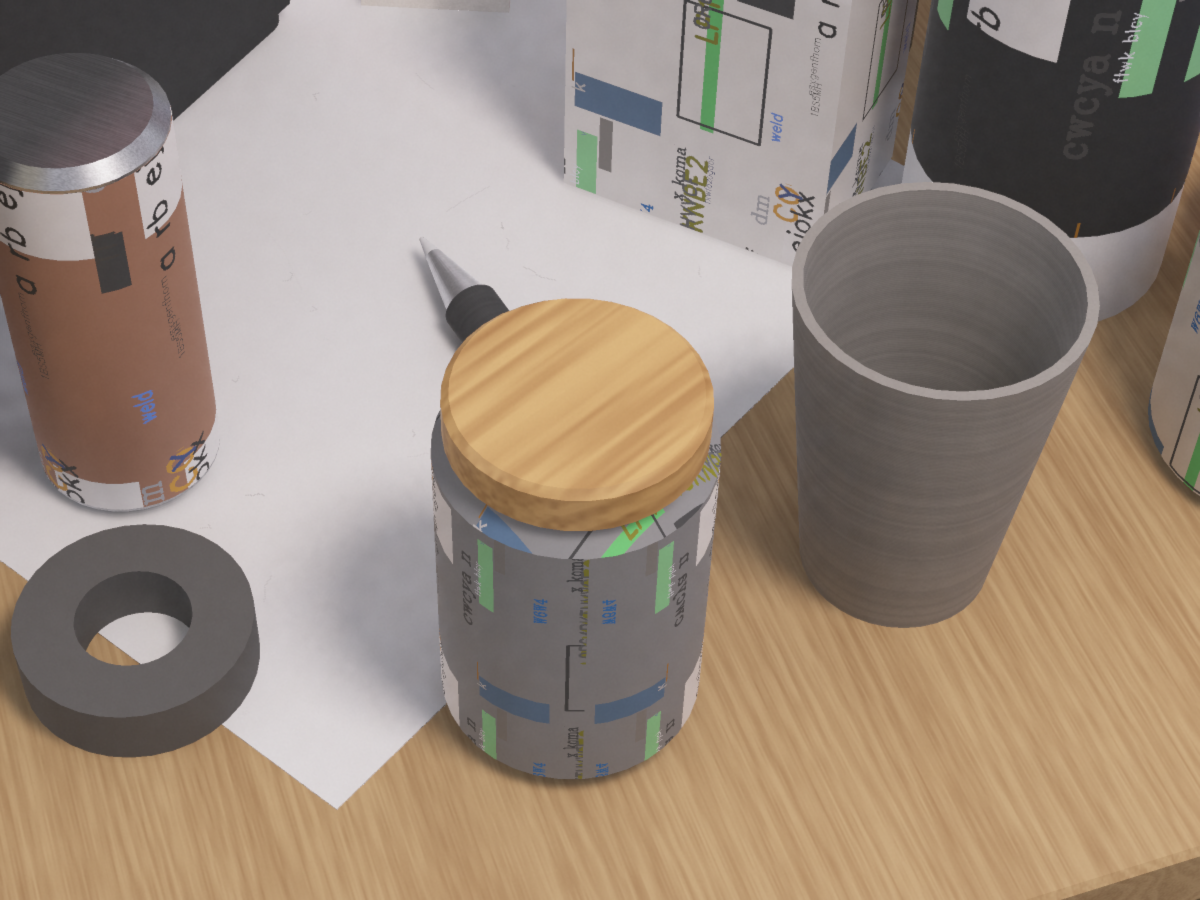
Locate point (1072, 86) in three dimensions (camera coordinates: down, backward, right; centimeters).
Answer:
(-10.4, -66.2, 13.5)

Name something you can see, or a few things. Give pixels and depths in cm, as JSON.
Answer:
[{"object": "can", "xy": [103, 282], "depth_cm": 60.3}, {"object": "cup", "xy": [911, 452], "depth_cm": 58.7}]

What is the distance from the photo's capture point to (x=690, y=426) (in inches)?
21.41

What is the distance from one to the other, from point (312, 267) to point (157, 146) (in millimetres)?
160

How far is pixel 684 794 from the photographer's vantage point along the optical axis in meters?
0.619

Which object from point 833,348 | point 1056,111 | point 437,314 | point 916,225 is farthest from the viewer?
point 437,314

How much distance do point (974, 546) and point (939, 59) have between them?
157 mm

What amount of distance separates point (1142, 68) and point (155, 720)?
329 mm

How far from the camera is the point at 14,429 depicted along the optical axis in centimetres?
69.8

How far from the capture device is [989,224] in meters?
0.620

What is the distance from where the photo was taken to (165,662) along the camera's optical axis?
0.619 metres

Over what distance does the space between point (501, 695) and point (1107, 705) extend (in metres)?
0.173

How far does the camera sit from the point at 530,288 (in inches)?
29.21

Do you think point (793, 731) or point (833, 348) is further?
point (793, 731)

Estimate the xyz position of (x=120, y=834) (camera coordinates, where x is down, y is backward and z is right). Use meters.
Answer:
(0.101, -0.607, -0.126)

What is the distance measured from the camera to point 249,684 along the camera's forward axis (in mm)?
635

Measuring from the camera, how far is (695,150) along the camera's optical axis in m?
0.735

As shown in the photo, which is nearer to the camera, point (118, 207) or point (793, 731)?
point (118, 207)
